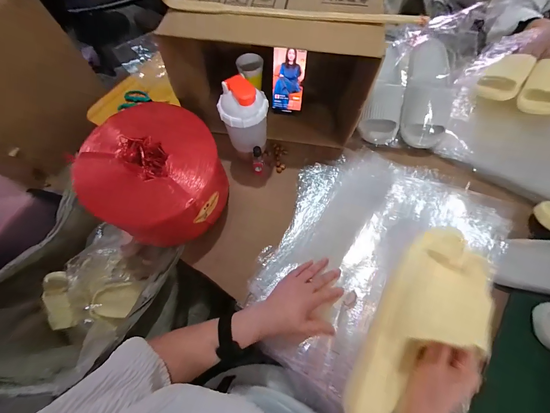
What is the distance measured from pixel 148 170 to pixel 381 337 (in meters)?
0.49

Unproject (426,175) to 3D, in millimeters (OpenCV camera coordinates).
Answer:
(332, -69, 557)

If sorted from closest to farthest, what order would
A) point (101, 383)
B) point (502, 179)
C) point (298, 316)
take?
point (101, 383), point (298, 316), point (502, 179)

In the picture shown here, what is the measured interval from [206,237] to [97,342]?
0.900ft

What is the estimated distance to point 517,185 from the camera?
0.55 metres

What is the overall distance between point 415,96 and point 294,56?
0.30m

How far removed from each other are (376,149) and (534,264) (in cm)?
38.5

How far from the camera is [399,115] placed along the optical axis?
2.014 ft

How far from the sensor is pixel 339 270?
19.30 inches

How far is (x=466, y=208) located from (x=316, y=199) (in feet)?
0.97

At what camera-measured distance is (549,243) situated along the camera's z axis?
48.7 cm

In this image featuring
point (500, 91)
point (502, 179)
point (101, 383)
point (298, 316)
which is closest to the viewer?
point (101, 383)

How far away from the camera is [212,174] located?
47.2 centimetres

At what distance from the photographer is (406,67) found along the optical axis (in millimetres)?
653

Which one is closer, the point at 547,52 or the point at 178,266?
the point at 178,266

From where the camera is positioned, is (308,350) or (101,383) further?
(308,350)

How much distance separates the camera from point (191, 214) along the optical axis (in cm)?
45.3

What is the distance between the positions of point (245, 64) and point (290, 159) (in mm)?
266

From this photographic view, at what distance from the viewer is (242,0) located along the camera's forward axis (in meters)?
0.49

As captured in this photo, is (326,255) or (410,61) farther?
(410,61)

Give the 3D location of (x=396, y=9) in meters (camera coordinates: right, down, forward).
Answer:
(0.432, -0.701, 0.902)

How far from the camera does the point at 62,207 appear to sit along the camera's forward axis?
64.0 centimetres

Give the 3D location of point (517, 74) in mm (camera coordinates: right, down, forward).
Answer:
(594, -323, 622)
